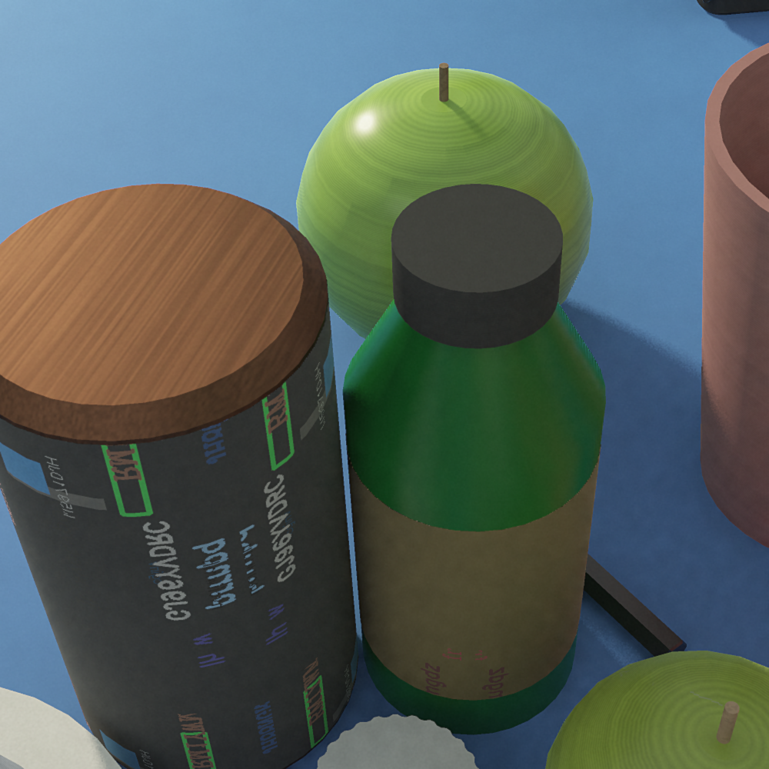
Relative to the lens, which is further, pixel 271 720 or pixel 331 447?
pixel 271 720

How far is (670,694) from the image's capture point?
0.808ft

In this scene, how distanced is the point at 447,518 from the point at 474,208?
0.058m

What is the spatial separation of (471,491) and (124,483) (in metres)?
0.064

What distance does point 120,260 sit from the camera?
0.236 meters

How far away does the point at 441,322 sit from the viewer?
229mm

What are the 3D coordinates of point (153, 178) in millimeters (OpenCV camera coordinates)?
(-79, -71, 457)

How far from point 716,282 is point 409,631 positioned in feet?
0.337

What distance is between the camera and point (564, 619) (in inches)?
11.28

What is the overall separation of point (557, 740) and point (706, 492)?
114 millimetres

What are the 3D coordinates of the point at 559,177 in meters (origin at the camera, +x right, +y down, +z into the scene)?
(0.046, -0.054, 0.347)

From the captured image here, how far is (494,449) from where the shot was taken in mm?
240

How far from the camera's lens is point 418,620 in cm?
27.6

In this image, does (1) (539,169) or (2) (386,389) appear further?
(1) (539,169)

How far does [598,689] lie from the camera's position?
26.0 centimetres

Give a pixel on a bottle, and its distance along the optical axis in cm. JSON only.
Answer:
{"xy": [473, 464], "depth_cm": 24.1}

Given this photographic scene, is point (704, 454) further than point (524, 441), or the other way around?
point (704, 454)

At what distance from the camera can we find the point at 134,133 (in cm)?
47.6
